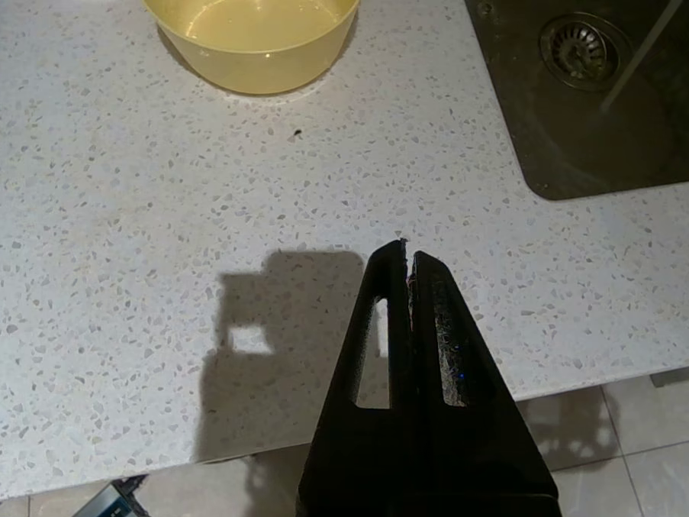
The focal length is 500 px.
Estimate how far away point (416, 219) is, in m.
0.268
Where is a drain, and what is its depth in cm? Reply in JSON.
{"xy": [586, 48], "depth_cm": 31.3}
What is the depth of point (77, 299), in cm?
24.6
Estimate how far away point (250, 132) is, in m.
0.281
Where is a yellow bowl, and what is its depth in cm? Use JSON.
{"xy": [243, 31], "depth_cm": 30.3}
